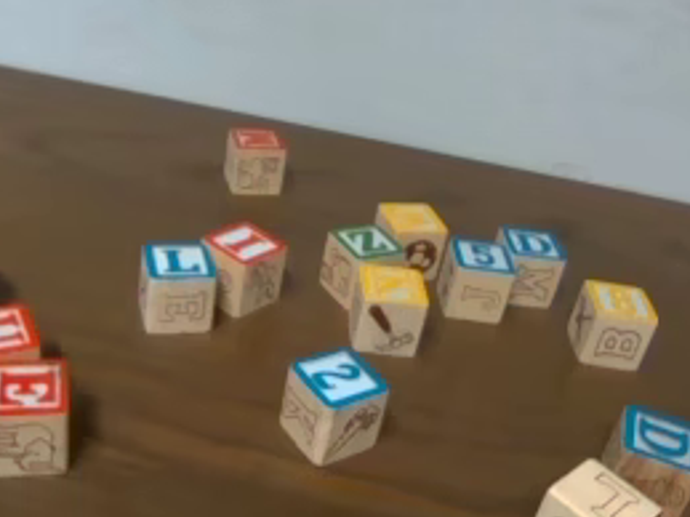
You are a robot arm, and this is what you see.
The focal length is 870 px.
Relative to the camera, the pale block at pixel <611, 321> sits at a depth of 41cm.
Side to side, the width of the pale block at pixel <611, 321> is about 4cm.
